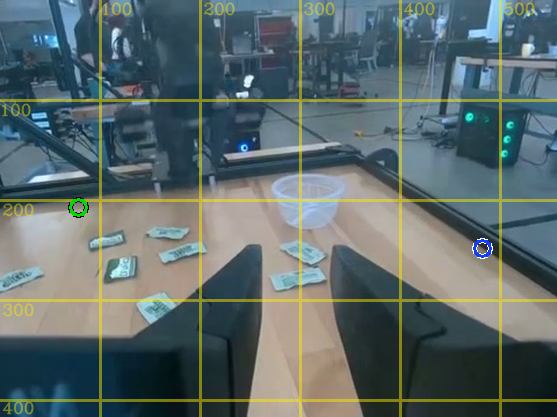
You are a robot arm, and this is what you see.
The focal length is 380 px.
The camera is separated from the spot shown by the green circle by 66.8 centimetres.
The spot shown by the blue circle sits 49.0 centimetres from the camera.
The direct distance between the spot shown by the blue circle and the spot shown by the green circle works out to 65.1 centimetres.
